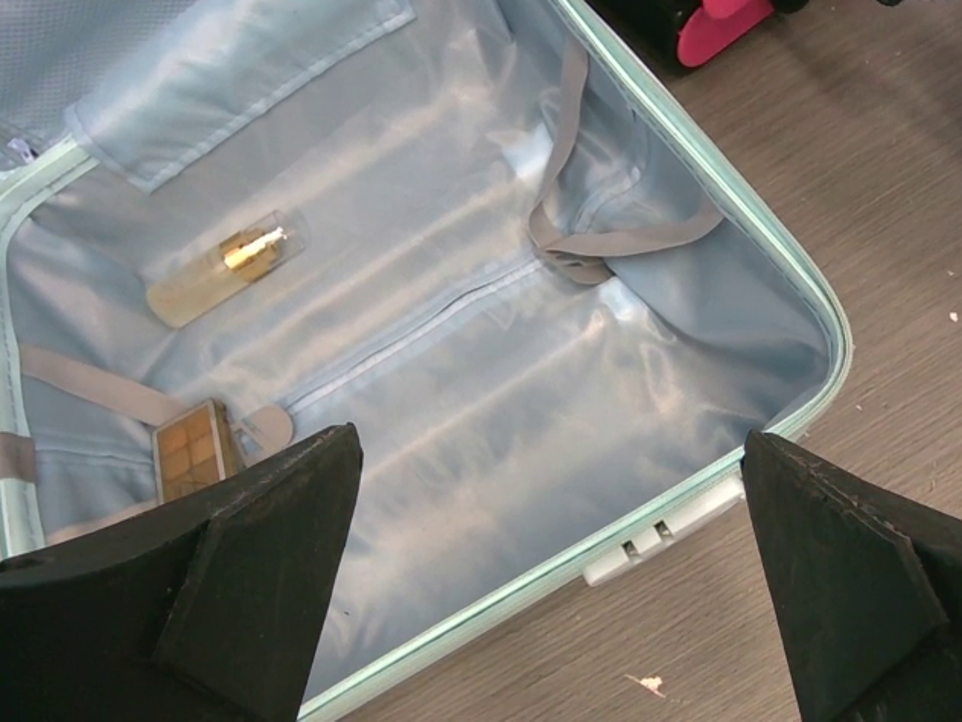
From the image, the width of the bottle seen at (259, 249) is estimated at 38 millimetres.
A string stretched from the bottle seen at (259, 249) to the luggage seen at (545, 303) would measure 233 millimetres.
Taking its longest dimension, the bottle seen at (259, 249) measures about 121 millimetres.
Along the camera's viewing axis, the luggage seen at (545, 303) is 439 millimetres out.
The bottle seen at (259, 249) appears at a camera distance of 500 millimetres.
